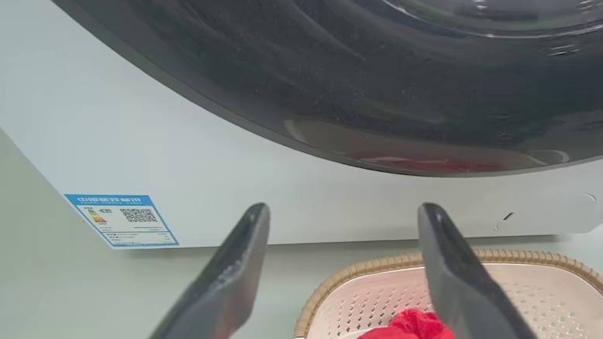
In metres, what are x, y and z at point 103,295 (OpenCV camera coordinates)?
(-0.216, 0.139, 0.422)

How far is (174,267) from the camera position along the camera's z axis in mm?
444

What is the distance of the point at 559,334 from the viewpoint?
336 mm

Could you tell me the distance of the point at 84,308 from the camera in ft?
1.359

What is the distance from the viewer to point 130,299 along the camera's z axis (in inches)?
16.57

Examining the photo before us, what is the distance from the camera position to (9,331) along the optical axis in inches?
15.52

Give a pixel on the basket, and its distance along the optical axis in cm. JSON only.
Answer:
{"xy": [541, 294], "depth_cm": 34.9}

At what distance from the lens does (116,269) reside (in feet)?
1.445

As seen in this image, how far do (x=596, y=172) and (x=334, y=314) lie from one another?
1.004 ft

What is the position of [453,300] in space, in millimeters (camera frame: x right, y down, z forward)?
(34, 29, 79)

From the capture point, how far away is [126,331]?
0.401 meters

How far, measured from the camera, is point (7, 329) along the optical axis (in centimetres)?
39.6

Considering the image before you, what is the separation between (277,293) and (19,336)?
0.875 ft

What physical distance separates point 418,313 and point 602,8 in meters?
0.282

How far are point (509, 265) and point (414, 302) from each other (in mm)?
102
